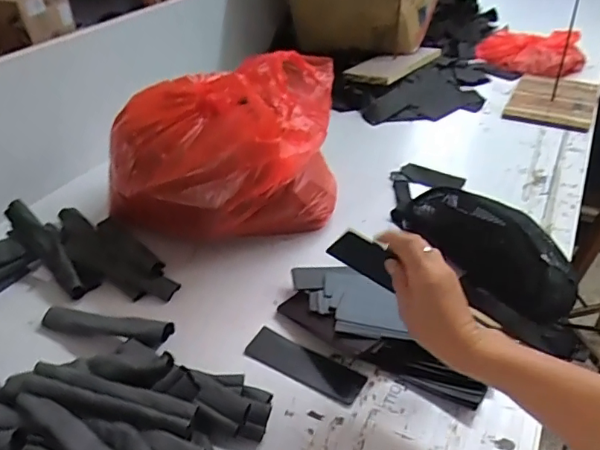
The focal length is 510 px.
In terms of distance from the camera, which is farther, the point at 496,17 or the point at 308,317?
the point at 496,17

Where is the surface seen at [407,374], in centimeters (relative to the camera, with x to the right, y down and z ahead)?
(12.7, 17.6, 59.7)

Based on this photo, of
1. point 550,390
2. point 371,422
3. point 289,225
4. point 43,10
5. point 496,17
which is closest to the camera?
point 550,390

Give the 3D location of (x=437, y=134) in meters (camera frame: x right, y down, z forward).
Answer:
(0.322, -0.212, 1.187)

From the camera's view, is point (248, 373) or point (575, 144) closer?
point (248, 373)

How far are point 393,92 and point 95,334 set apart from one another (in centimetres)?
85.4

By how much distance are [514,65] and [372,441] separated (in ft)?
4.326

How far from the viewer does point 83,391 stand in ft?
1.691

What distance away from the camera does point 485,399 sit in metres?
0.561

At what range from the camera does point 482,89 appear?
134.6cm

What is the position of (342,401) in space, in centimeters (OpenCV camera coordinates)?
(4.8, 20.1, 57.8)

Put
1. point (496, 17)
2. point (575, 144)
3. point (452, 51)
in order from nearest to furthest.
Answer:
1. point (575, 144)
2. point (452, 51)
3. point (496, 17)

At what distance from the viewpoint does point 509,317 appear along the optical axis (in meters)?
0.665

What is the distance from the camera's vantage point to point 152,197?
2.292ft

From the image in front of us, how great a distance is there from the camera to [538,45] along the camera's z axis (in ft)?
4.635

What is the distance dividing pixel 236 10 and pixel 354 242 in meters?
0.844

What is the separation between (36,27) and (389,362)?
225.6 cm

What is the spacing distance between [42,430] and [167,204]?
0.331m

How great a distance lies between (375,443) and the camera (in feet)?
1.763

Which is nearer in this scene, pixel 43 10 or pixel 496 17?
pixel 496 17

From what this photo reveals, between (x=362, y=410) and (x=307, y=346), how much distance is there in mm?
109

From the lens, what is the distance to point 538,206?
2.991 ft

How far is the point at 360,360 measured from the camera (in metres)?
0.613
